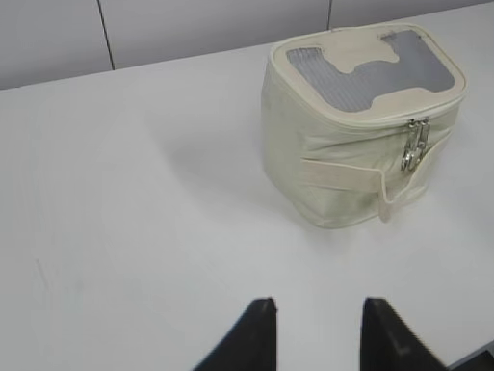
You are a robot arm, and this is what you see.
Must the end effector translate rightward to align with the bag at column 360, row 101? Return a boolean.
True
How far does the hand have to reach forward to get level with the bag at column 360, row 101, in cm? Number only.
35.0
